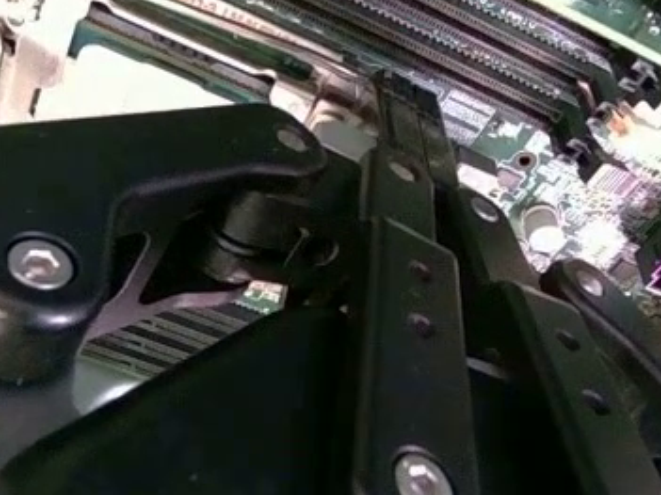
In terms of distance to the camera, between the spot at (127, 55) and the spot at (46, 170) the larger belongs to the spot at (127, 55).
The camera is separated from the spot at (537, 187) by 17.3 centimeters.
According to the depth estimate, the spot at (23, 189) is 7.9 centimeters from the camera.
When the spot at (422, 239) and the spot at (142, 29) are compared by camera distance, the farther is the spot at (142, 29).
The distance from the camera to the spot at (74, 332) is 7.1 centimeters.
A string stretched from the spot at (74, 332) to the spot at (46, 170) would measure 2.2 centimeters.
